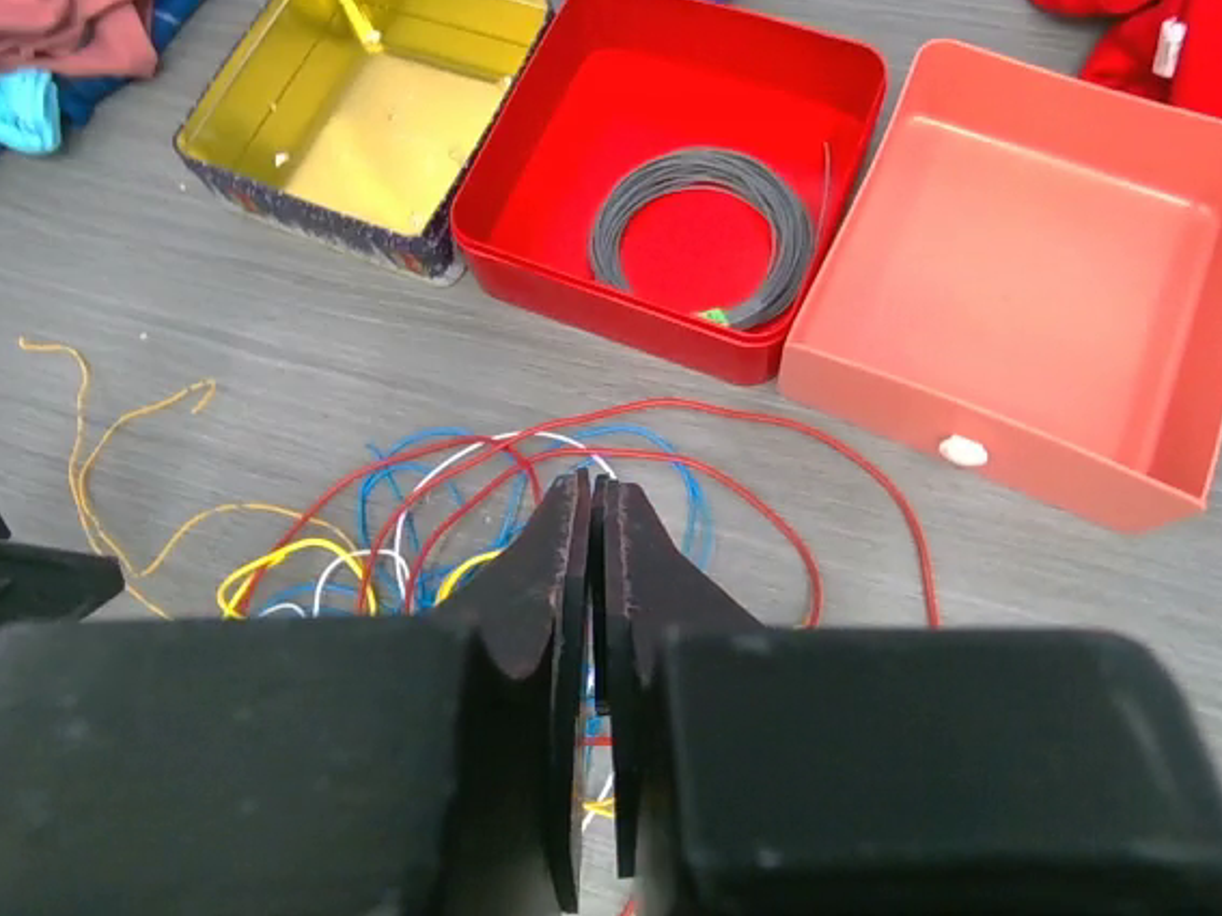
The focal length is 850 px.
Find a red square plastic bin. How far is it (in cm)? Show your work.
Location: (1031, 302)
Opposite edges: (982, 471), (1094, 86)
Span in the image = √((1094 - 982)² + (471 - 86)²) = 401 px
Real span ≈ 20.3 cm
Depth = focal length · real span / span in the image = 850 · 20.3 / 401 = 43.0 cm
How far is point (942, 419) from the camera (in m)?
0.38
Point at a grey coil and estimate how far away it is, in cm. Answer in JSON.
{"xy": [729, 173], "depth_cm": 47.7}
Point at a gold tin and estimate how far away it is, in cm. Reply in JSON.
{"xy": [341, 121], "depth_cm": 52.3}
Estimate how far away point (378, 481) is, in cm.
44.2
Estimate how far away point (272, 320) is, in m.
0.48
